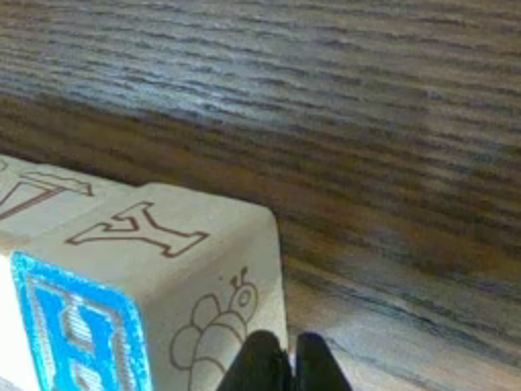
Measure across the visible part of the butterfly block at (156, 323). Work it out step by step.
Physical span ≈ 4.2 cm
Endpoints: (32, 352), (283, 295)
Apparent span = √((283 − 32)² + (352 − 295)²) = 257 px
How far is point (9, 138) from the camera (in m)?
0.153
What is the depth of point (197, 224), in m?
0.108
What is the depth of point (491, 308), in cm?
9.2
